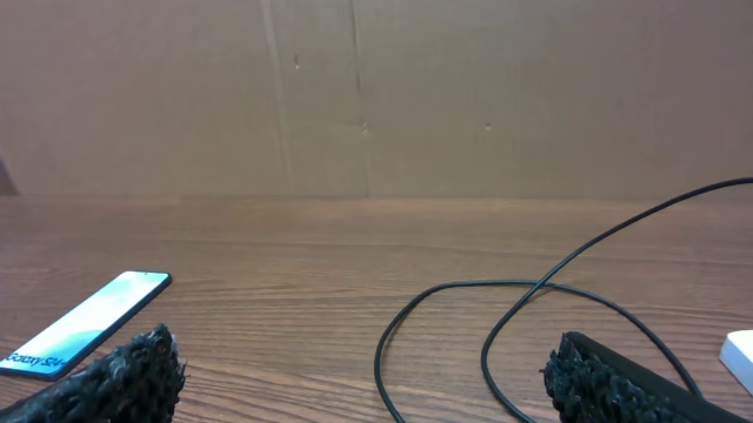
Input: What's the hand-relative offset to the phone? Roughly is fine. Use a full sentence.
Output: To land the fingertips on the phone, translate the gripper 31 cm to the left, 20 cm down and 20 cm forward.
